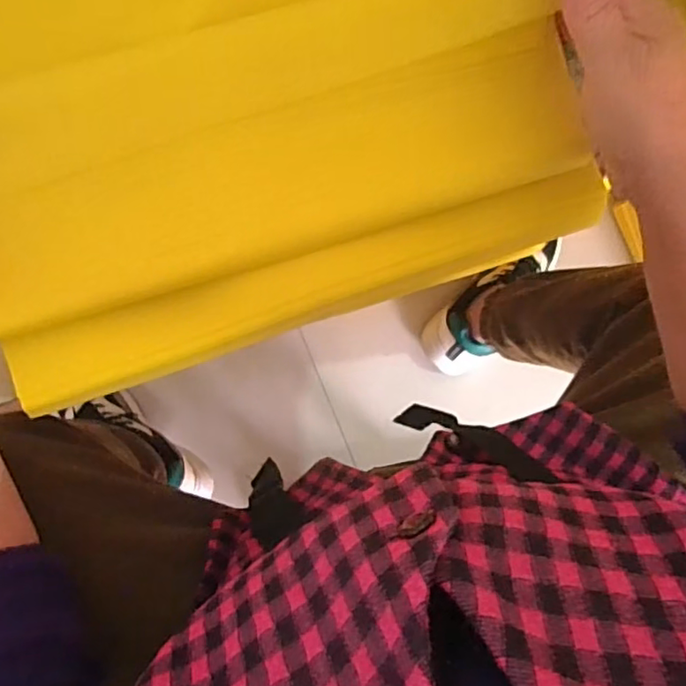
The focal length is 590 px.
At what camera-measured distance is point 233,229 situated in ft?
1.07

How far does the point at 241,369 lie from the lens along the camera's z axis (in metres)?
0.81

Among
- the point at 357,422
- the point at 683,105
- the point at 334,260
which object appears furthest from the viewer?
the point at 357,422

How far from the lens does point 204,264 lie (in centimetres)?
32.6

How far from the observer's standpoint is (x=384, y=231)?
0.35 meters

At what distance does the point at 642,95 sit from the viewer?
0.934 ft

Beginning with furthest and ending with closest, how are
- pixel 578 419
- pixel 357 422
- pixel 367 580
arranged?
pixel 357 422 > pixel 578 419 > pixel 367 580

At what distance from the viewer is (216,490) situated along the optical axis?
77.1cm

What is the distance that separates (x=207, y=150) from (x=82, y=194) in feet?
0.23

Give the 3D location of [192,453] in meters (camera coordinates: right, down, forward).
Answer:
(-0.202, 0.148, 0.769)

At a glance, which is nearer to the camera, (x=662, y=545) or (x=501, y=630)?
(x=501, y=630)

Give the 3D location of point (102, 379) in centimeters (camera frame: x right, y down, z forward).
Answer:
(-13.5, 2.1, 32.2)

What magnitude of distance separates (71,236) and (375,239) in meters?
0.17

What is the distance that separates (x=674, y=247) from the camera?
12.20 inches

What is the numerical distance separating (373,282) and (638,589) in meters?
0.21

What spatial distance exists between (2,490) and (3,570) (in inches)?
1.80

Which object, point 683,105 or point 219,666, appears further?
point 683,105

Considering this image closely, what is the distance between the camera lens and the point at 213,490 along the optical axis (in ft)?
2.45

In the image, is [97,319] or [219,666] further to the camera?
[97,319]

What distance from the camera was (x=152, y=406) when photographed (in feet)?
2.64

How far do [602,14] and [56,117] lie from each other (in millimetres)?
272

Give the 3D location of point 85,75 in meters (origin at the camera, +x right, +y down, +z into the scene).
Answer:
(-0.141, -0.144, 0.322)

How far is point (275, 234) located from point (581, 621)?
0.24 m
